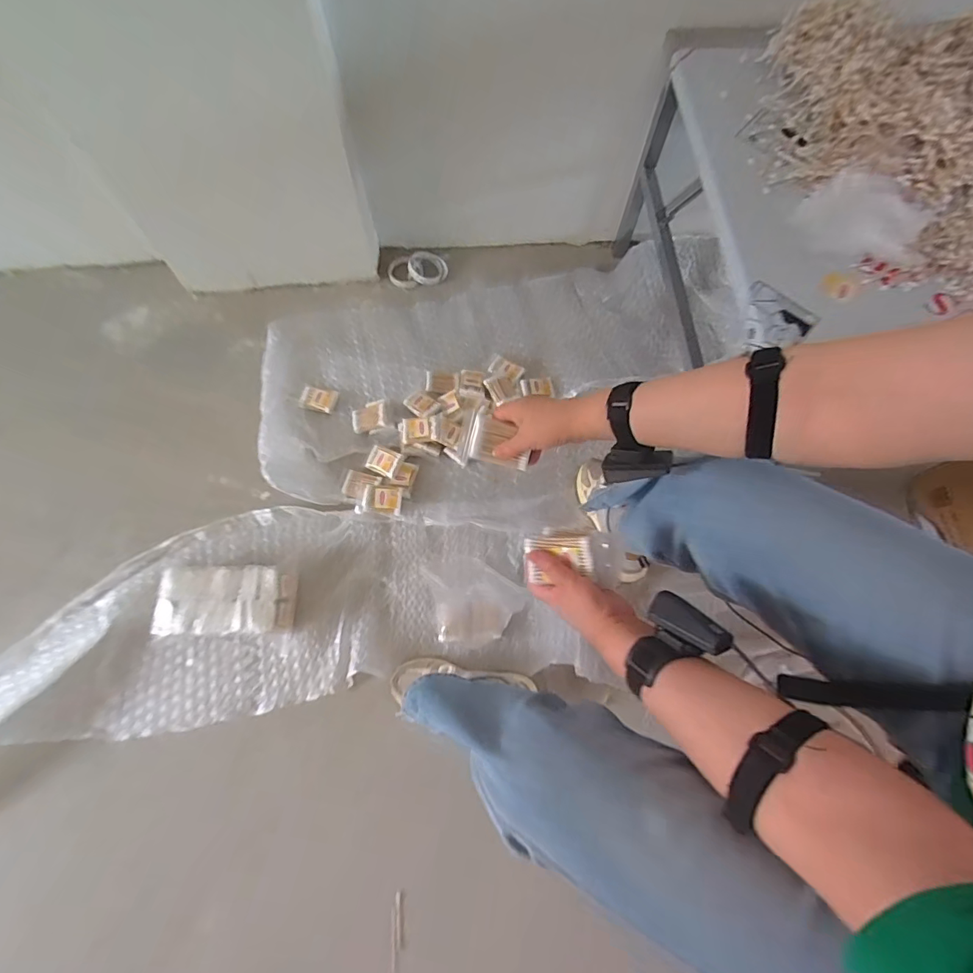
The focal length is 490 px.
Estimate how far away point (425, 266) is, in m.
1.201
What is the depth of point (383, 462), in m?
1.008
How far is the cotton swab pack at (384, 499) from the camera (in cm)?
99.1
